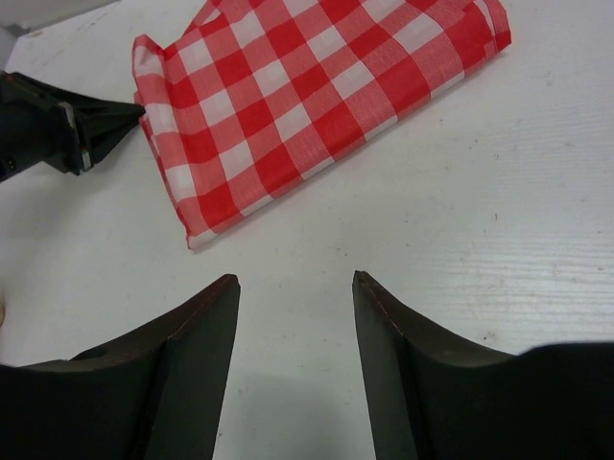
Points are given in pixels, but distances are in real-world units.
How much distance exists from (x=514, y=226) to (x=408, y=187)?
0.076 m

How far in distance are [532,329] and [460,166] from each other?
0.117 metres

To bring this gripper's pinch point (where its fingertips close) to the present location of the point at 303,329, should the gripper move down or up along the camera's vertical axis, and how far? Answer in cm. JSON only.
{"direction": "down", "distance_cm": 5.1}

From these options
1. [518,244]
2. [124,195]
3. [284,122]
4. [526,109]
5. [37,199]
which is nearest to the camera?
[518,244]

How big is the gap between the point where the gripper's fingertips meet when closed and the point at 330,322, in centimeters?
12.9

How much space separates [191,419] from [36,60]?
0.707m

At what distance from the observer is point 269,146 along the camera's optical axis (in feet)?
1.063

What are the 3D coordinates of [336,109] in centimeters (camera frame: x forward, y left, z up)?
(30.6, -2.2, 10.0)

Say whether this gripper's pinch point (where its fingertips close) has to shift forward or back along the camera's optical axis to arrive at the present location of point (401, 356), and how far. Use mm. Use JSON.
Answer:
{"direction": "back", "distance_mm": 76}

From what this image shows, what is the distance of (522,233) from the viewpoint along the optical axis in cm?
23.9

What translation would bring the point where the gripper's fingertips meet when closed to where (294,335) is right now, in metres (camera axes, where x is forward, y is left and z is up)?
(0.127, 0.006, -0.056)

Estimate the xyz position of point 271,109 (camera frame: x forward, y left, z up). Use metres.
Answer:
(0.338, 0.033, 0.110)

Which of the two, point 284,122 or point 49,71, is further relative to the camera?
point 49,71

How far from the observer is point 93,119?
0.360m

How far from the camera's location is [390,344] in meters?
0.081

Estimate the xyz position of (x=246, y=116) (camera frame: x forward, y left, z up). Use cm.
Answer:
(34.6, 5.7, 10.6)

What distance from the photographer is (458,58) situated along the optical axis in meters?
0.280

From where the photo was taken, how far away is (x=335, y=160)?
11.93 inches

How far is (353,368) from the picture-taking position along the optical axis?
0.252 metres

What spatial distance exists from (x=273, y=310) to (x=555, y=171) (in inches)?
8.52

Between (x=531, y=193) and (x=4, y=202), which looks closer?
(x=531, y=193)

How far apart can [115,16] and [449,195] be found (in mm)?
538

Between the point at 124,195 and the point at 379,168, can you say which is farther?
the point at 124,195

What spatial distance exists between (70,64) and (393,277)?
0.558m

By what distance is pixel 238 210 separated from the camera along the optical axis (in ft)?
1.030

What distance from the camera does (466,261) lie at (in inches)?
9.71

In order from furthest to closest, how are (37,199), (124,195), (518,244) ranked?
1. (37,199)
2. (124,195)
3. (518,244)
